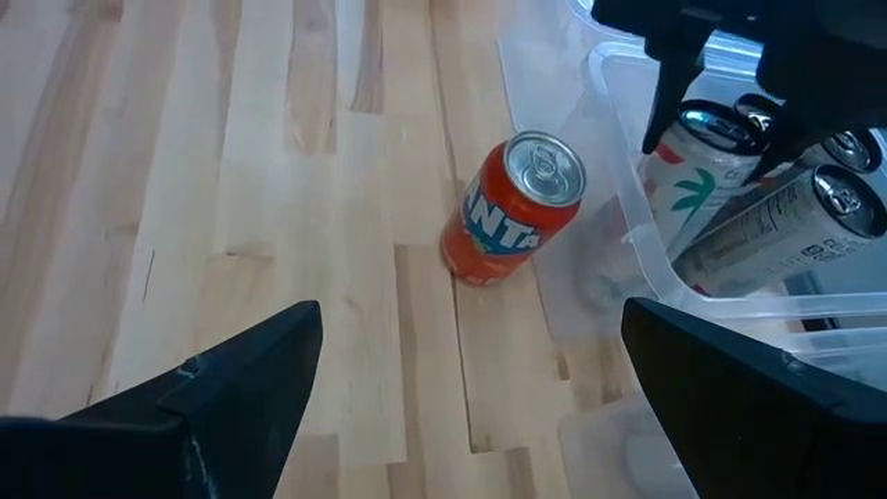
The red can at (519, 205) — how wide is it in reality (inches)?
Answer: Best guess: 2.3 inches.
